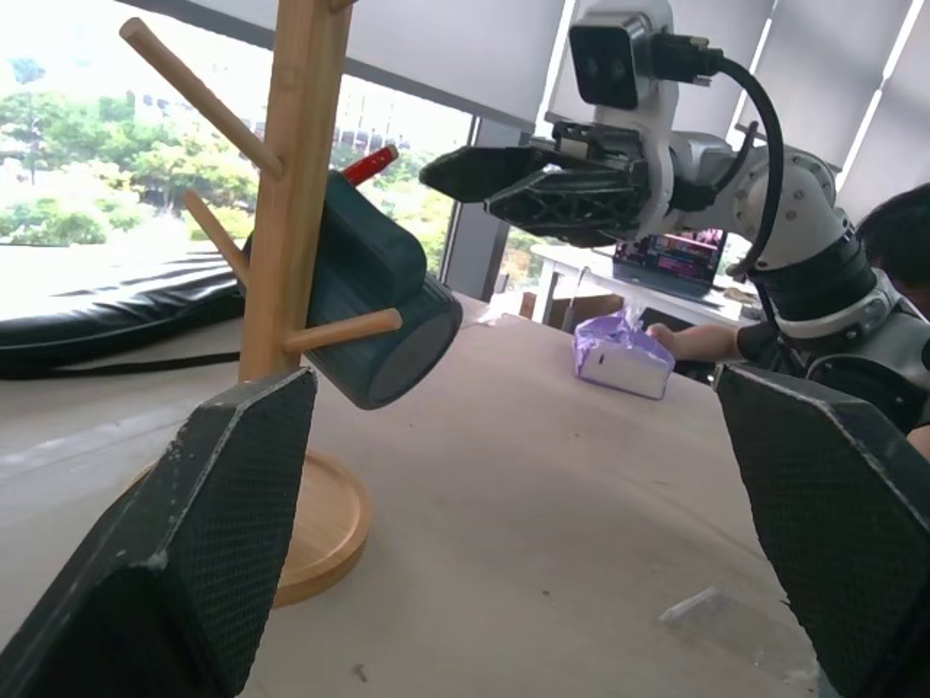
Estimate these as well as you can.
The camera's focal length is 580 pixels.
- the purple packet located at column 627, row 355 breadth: 110 mm
